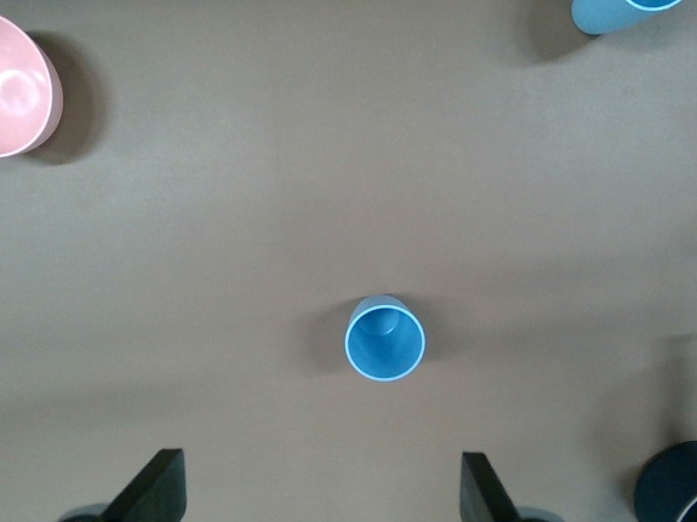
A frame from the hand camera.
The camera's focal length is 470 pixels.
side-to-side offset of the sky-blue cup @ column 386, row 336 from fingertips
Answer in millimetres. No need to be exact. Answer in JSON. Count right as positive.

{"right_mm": 47}

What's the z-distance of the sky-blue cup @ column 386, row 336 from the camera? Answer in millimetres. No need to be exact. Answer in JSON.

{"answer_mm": 556}

